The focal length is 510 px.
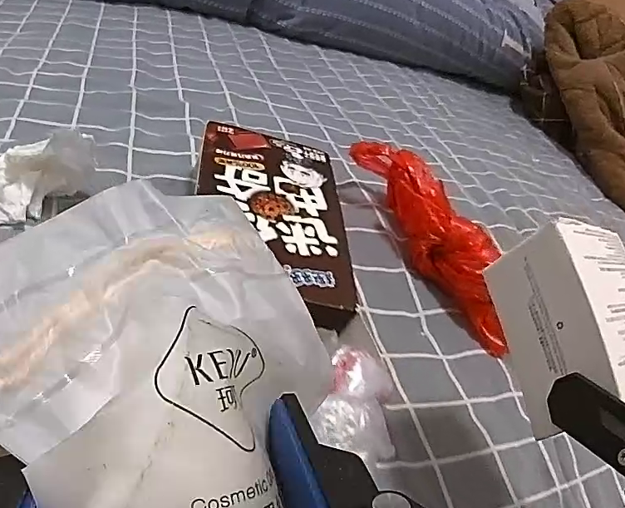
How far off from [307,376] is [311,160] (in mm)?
254

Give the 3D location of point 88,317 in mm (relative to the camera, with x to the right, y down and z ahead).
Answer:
(-43, 12, 91)

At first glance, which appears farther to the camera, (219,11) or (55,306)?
(219,11)

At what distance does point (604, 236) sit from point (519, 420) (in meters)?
0.166

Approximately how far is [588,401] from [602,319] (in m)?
0.027

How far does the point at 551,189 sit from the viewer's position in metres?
0.689

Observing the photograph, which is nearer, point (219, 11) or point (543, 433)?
point (543, 433)

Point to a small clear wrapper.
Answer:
[351, 403]

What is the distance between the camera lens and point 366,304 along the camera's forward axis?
13.15 inches

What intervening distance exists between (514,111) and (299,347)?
41.70 inches

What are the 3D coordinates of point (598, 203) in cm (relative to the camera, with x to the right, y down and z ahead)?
(49.5, -9.1, 77.0)

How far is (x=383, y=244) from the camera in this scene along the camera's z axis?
39.2cm

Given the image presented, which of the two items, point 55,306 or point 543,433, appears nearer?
point 55,306

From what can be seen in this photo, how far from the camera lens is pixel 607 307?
16.0 cm

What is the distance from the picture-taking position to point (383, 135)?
59.4cm

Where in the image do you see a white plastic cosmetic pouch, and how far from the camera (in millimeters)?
(160, 403), 83 millimeters

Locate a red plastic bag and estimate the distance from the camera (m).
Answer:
[435,237], 0.358 m

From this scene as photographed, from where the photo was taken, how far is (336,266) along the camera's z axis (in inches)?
10.94

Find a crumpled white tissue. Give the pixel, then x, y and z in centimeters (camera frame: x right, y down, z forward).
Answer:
(27,179), at (-16.5, -4.7, 26.6)

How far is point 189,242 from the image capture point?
0.388 ft

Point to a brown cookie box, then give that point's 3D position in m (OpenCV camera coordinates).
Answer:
(285, 220), at (-0.015, -0.019, 0.289)

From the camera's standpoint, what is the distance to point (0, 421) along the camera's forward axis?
7.5 centimetres
